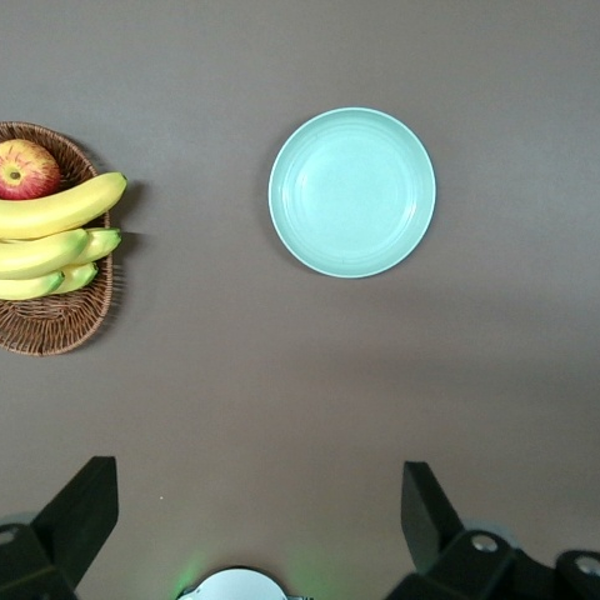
In image terms, the vertical direction the mint-green plate located at (x=353, y=175) must move to reach the brown wicker basket located at (x=46, y=325) is down.
To reach the brown wicker basket located at (x=46, y=325), the mint-green plate located at (x=353, y=175) would have to move horizontally in the image, toward the left.
